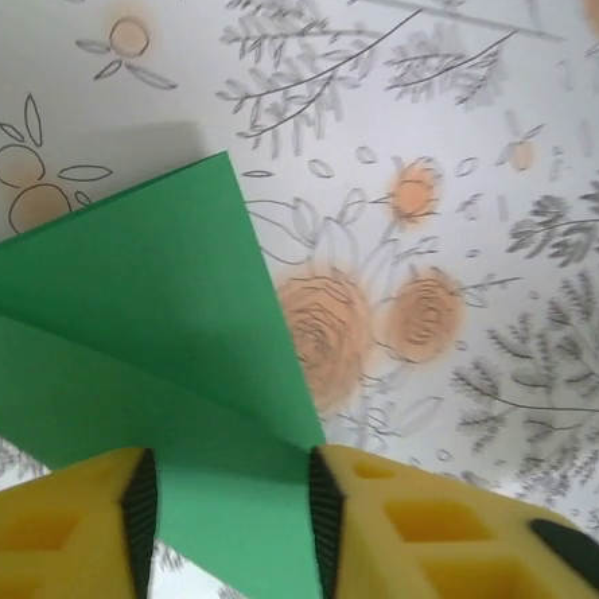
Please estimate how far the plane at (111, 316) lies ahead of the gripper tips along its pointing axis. 2.8 cm
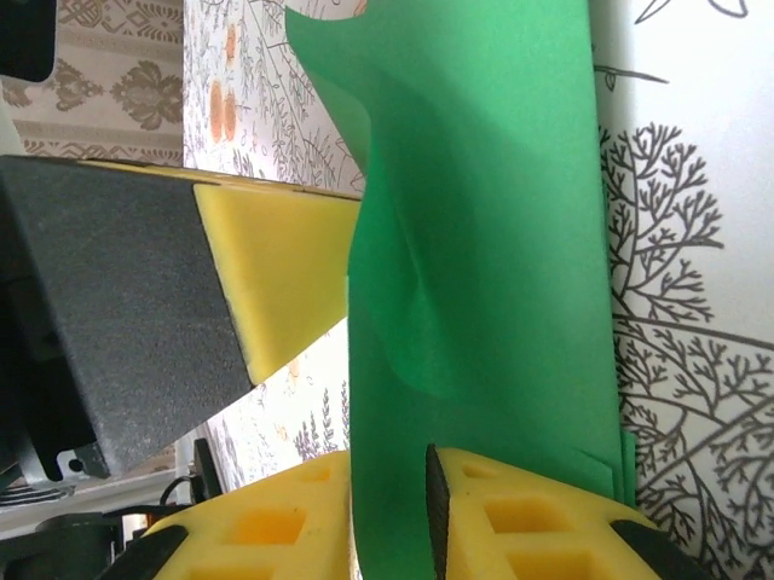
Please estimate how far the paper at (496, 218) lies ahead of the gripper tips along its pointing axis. 1.2 cm
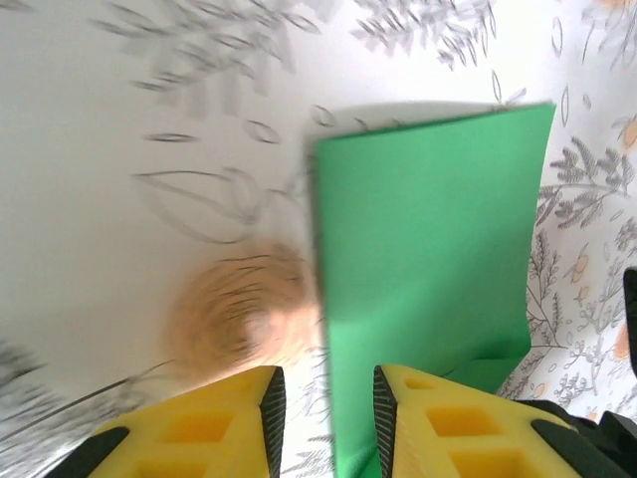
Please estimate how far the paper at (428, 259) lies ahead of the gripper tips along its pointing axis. 3.9 cm
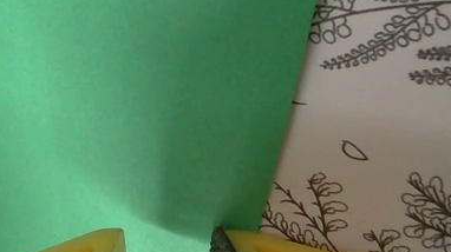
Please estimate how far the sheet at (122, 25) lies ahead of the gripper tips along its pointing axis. 1.2 cm
